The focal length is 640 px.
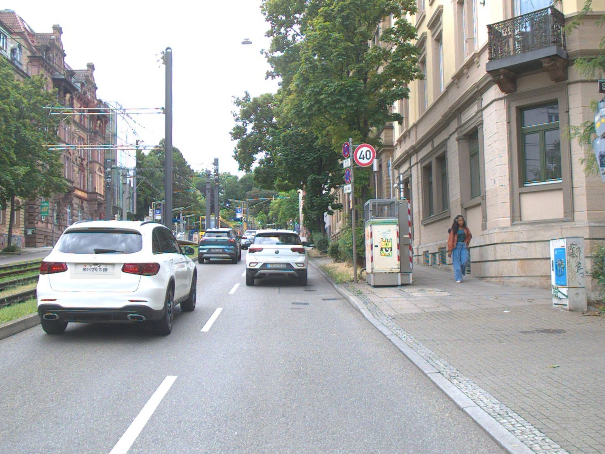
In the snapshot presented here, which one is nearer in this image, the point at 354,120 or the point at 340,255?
the point at 354,120

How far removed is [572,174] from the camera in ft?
47.9

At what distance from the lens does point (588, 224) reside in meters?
14.2

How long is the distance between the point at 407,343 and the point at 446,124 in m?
12.6

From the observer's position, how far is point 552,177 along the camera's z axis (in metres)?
15.1

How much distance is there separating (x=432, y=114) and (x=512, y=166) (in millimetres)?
7312

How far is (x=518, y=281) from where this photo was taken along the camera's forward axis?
599 inches

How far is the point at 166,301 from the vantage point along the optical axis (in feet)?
29.8

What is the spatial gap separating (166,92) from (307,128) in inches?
466

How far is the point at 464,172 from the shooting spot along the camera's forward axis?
61.0 feet

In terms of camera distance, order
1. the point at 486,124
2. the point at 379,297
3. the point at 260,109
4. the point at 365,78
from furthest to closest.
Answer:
the point at 260,109, the point at 365,78, the point at 486,124, the point at 379,297

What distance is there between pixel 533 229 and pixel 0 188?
38.3 metres

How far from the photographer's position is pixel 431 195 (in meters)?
23.9

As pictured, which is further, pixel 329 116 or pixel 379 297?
pixel 329 116

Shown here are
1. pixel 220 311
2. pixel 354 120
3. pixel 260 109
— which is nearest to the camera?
pixel 220 311

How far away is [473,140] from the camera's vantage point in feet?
61.2

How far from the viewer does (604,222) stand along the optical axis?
1424 cm

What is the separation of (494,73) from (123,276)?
414 inches

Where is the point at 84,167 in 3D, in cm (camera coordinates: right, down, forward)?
(-2653, -687, 7728)

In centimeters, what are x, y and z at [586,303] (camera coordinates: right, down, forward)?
(476, 122, 1086)

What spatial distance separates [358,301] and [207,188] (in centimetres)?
4308

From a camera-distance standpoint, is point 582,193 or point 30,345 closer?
point 30,345

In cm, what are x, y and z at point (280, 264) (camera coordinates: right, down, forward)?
(-61, 96, 1732)
